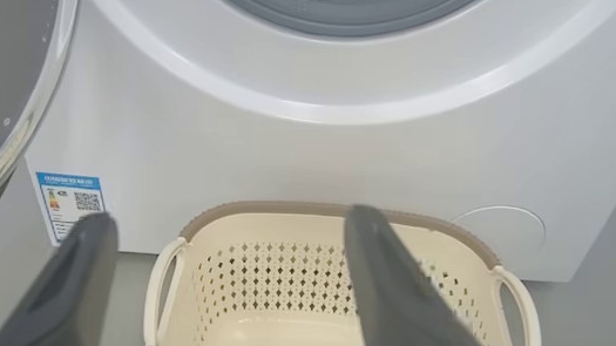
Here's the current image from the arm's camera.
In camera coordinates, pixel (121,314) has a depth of 22.3 inches.
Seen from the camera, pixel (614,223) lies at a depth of 28.6 inches.
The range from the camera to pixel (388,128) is 19.5 inches.
